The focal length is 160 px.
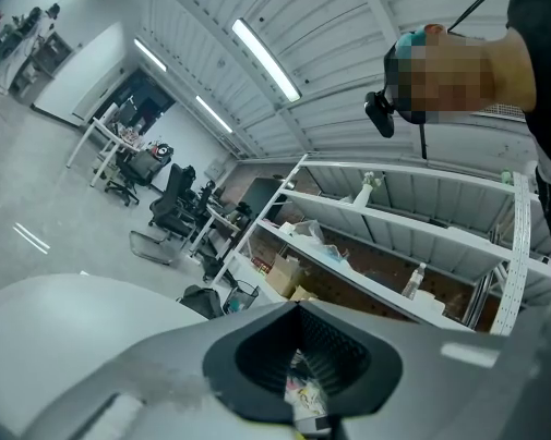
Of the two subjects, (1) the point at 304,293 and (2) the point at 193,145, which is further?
(2) the point at 193,145

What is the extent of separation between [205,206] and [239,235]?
0.919 metres

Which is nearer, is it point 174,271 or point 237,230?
point 174,271

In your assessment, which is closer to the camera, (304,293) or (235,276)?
(304,293)

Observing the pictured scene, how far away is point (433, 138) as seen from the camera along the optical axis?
1049 mm

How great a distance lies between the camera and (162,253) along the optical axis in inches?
66.43

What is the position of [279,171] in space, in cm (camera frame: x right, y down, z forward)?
(8.1, -98.2, 324.4)

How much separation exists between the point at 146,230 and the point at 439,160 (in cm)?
350.7

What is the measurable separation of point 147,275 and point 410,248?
7.019ft

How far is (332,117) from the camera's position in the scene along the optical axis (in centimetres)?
204.1

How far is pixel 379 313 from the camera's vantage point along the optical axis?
1.090 meters

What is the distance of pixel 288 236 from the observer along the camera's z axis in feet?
4.253

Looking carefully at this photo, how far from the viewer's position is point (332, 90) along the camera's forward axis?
1668 millimetres

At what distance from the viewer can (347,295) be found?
1.336 metres

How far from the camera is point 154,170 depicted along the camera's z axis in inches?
87.75

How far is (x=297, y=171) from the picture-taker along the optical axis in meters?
1.770

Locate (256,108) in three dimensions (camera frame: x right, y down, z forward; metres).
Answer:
(-0.395, -2.176, 2.844)

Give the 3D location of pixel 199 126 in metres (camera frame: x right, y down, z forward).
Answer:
(-2.195, -2.613, 4.110)

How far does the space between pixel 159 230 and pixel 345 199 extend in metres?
2.485

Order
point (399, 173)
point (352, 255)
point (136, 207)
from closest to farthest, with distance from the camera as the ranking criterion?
point (399, 173) → point (352, 255) → point (136, 207)

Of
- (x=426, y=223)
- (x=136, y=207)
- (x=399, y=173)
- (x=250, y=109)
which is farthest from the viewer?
(x=250, y=109)

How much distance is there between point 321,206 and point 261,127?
9.172 ft

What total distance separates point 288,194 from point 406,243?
1123mm
